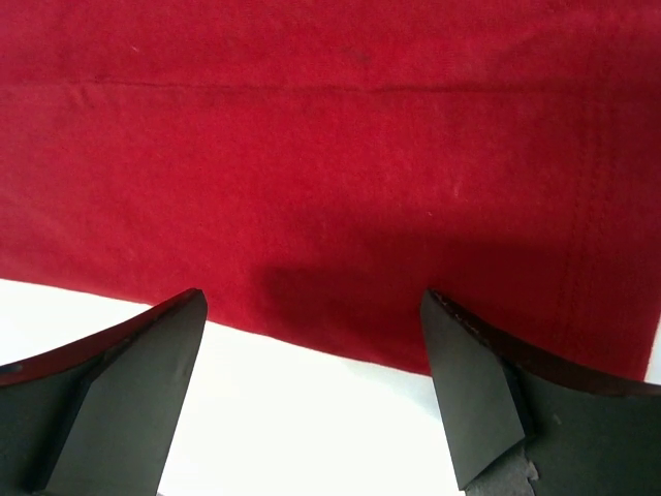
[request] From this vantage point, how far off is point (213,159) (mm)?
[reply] 164
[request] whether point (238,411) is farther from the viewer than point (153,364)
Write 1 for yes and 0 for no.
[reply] 1
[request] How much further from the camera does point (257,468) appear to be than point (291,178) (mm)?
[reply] 100
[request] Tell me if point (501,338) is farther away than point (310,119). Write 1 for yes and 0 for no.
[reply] 0
